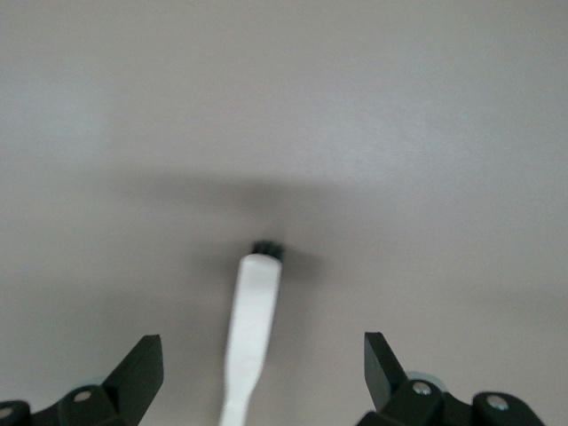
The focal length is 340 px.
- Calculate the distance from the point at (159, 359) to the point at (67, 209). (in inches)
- 12.7 inches
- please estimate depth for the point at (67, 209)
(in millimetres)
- 394 millimetres
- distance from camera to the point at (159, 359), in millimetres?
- 147 millimetres
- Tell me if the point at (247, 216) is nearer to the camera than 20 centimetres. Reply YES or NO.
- NO
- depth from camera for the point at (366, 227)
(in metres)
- 0.366 metres
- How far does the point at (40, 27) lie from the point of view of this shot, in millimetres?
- 364 millimetres
